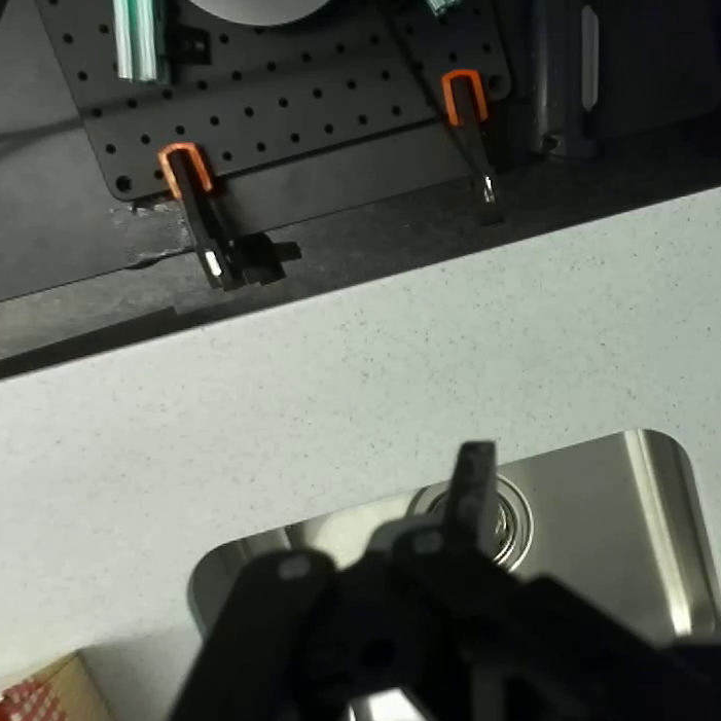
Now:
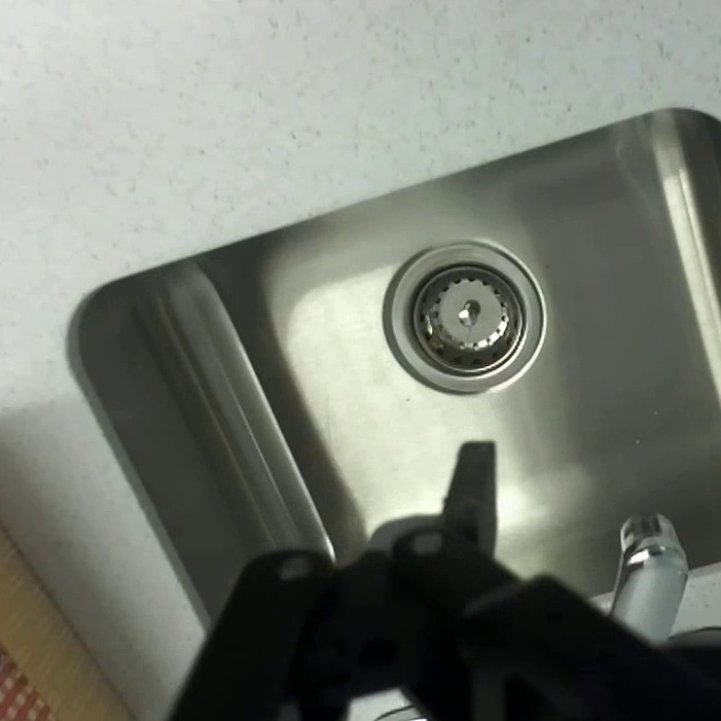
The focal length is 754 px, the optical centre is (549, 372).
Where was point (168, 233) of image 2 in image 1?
[274, 509]
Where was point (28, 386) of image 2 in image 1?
[154, 617]
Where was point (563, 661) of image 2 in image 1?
on the gripper
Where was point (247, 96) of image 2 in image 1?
[342, 419]
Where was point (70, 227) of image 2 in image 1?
[202, 505]
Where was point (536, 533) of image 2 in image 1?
hidden
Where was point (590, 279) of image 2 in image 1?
[569, 499]
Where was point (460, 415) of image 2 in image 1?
hidden
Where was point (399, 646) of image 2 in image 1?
on the gripper
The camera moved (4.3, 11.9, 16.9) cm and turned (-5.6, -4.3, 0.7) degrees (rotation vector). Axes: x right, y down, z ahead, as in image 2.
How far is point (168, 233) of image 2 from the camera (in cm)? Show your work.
Same point in image 1: (274, 509)
Lens distortion: small
Corrected for the turn = (274, 509) rotated by (5.6, 4.3, -0.7) degrees = (341, 434)
Shift in y = 434 - 233 = 201 px
Pixels from centre = 434 - 372 = 62 px
Depth = (focal length × move down - pixels from centre × move ahead) / shift = (754 × 11.9 - 62 × 16.9) / 201 = (8972.6 - 1047.8) / 201 = 7924.8 / 201 = 39.4 cm
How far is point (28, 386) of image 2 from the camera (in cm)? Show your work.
Same point in image 1: (154, 617)
Lens distortion: small
Corrected for the turn = (154, 617) rotated by (5.6, 4.3, -0.7) degrees = (235, 535)
Shift in x = 235 - 28 = 207 px
Pixels from centre = 235 - 549 = -314 px
Depth = (focal length × move right - pixels from centre × move ahead) / shift = (754 × 4.3 - (-314) × 16.9) / 207 = (3242.2 - (-5306.6)) / 207 = 8548.8 / 207 = 41.3 cm
